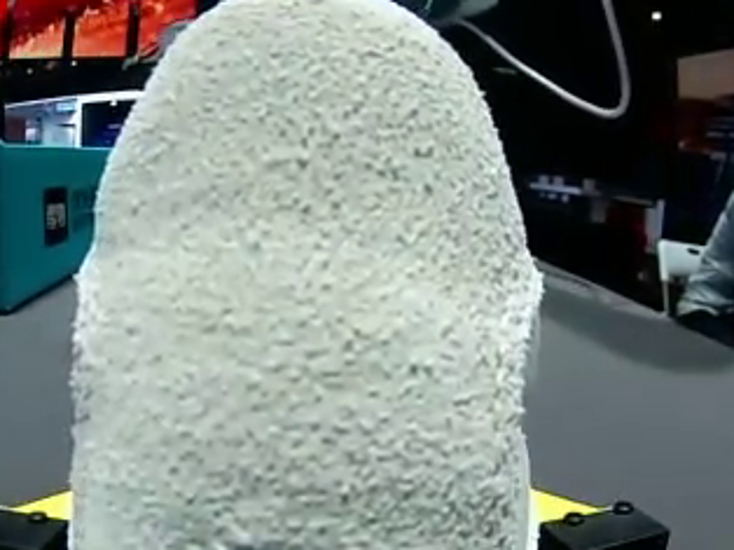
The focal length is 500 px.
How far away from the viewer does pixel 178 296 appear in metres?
0.053

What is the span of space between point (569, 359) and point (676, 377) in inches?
3.14

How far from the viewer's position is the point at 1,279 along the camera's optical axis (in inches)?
12.66

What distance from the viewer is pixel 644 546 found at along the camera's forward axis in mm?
66

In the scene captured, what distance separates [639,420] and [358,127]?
0.240m

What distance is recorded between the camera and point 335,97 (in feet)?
0.194

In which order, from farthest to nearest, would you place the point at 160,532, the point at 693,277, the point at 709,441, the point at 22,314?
the point at 693,277 > the point at 22,314 > the point at 709,441 > the point at 160,532

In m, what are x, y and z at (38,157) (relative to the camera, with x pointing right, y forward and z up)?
(-0.293, 0.367, 0.112)

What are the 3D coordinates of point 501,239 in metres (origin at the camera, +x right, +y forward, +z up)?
(0.017, 0.063, 0.005)

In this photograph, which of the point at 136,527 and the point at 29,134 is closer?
the point at 136,527

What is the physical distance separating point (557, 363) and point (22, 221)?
0.431m

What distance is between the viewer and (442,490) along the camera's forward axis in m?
0.051

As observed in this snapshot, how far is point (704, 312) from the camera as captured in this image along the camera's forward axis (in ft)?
4.233

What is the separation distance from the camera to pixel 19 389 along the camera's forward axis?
210mm

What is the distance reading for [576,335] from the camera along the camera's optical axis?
14.43 inches

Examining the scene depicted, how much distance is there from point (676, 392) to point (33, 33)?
6.071 metres

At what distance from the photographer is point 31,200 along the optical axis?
0.361 metres

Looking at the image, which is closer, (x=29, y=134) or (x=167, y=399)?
(x=167, y=399)

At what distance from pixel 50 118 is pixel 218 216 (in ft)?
19.598

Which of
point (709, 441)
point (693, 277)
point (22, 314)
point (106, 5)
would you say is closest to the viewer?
point (709, 441)

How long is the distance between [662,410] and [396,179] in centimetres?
25.7

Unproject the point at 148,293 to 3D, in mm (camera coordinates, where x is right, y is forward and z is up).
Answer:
(-25, 54, -2)

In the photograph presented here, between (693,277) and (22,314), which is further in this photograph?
(693,277)
